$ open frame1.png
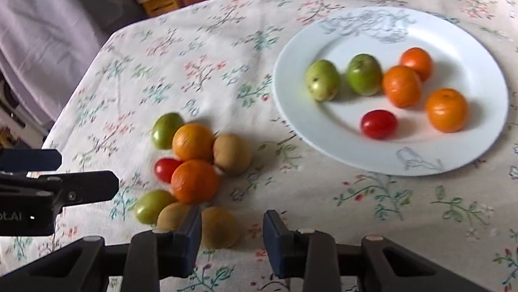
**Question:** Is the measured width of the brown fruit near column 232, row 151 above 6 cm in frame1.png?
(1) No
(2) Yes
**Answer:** (1)

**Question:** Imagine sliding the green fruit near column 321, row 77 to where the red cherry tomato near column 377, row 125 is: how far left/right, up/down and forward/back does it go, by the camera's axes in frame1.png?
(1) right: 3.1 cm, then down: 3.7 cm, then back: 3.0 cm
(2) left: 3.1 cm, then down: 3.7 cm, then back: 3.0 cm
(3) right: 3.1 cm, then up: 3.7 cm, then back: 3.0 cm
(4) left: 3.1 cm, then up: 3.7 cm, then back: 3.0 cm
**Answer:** (1)

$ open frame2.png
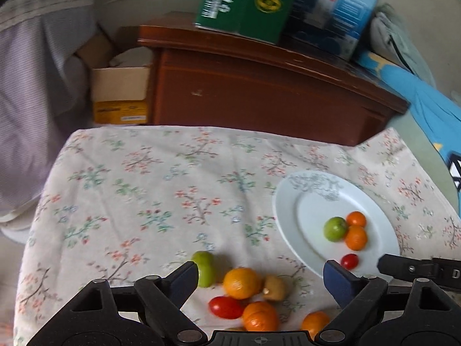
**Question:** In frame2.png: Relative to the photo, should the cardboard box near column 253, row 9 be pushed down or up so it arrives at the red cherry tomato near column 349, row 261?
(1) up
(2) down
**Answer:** (2)

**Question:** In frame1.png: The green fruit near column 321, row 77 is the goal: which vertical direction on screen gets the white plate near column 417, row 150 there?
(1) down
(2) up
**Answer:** (2)

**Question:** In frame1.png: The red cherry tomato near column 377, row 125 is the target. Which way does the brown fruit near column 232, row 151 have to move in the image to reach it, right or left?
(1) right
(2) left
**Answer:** (1)

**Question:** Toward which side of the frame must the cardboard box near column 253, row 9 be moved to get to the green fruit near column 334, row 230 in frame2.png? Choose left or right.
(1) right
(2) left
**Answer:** (1)

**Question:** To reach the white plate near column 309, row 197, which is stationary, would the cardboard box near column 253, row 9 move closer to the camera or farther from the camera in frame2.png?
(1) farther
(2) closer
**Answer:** (1)

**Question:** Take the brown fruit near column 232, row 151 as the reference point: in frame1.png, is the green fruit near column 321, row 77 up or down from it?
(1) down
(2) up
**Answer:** (2)

